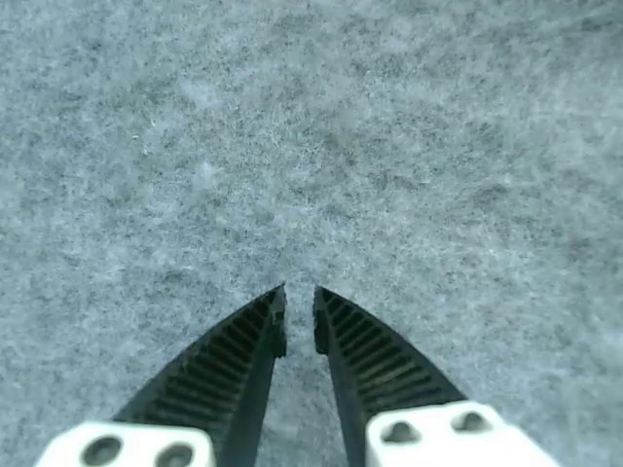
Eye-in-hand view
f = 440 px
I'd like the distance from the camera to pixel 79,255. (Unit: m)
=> Approx. 0.14 metres.
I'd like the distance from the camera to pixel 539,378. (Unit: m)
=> Approx. 0.13 metres.
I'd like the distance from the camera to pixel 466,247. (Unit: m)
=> Approx. 0.13 metres.
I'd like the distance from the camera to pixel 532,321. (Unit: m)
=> Approx. 0.13 metres.
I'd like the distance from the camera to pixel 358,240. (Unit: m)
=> Approx. 0.13 metres.
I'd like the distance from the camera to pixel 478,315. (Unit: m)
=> Approx. 0.13 metres.
